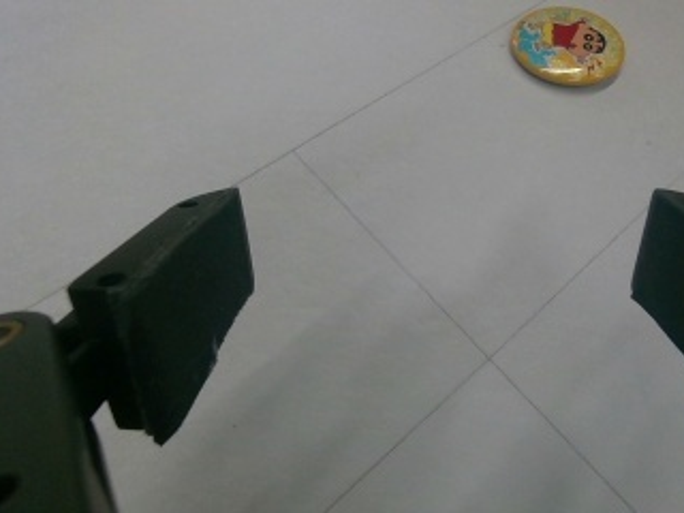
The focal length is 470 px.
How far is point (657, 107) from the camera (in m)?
0.17
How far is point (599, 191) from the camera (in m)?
0.15
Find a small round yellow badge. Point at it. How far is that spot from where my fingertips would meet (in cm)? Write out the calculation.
Where the fingertips would meet: at (433, 236), depth ≈ 10.8 cm
Small round yellow badge: at (567, 48), depth ≈ 17.6 cm
Ahead = object depth - fingertip depth = 17.6 - 10.8 = 6.8 cm
Right of the fingertips ≈ 5.4 cm
Down from the fingertips ≈ -7.5 cm
Distance = √(ahead² + right² + down²) = √(6.8² + 5.4² + (-7.5)²) = 11.5 cm
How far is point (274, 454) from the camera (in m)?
0.11
